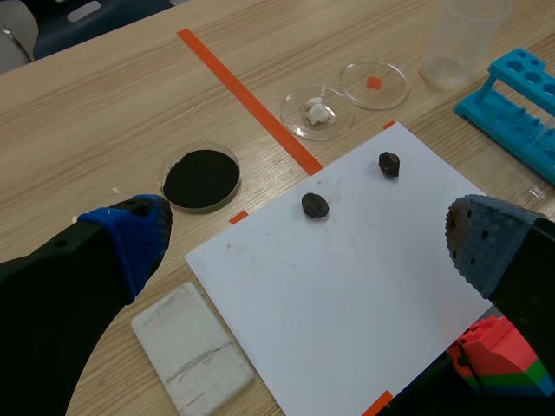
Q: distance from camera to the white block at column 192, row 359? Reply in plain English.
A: Maybe 27.5 cm.
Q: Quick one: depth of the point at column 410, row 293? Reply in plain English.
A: Roughly 31.4 cm from the viewpoint.
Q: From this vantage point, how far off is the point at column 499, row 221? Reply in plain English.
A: Maybe 8.7 cm.
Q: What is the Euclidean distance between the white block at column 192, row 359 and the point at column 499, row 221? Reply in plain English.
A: Just about 25.5 cm.
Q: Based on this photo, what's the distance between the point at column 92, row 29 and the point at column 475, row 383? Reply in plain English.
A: Close to 124.4 cm.
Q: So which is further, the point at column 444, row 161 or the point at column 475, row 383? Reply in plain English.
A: That would be the point at column 444, row 161.
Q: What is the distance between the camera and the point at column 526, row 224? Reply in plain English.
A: Its depth is about 7.9 cm.
